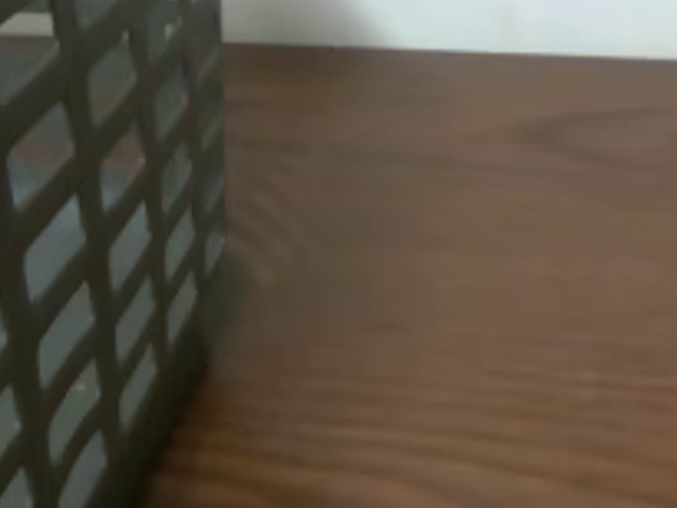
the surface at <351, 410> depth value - 0.37 m
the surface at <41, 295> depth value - 0.24 m
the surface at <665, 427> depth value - 0.34 m
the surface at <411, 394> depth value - 0.37 m
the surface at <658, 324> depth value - 0.39 m
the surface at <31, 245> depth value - 0.23 m
